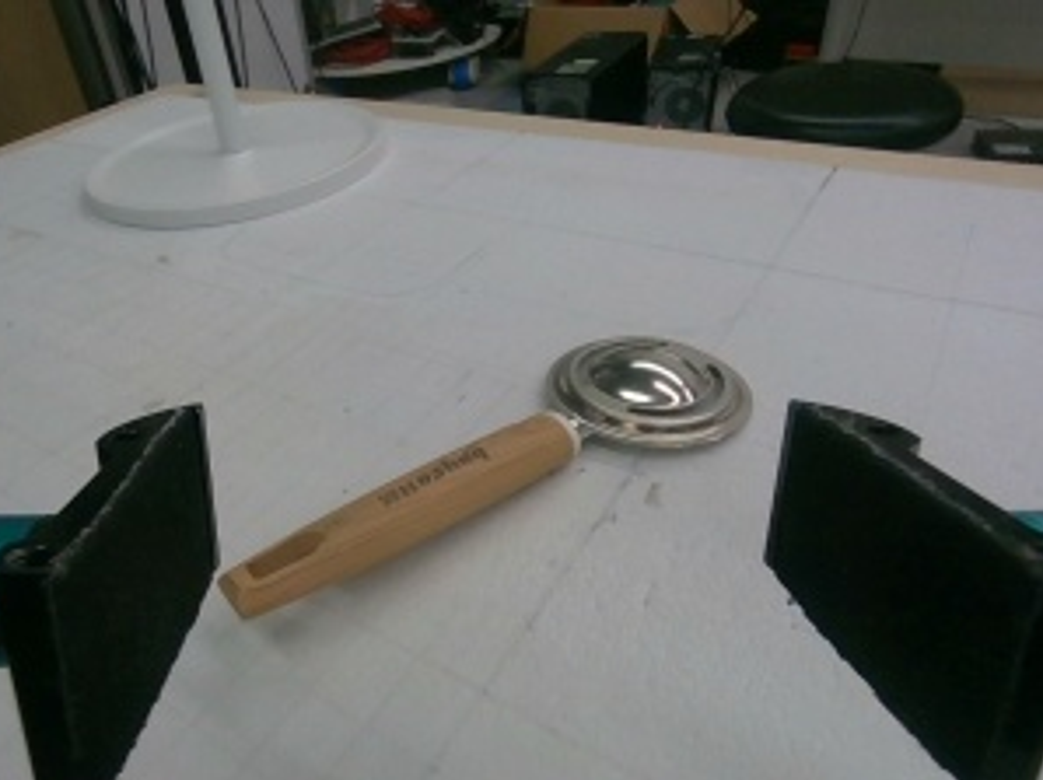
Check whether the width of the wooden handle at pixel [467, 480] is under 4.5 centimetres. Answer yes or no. Yes.
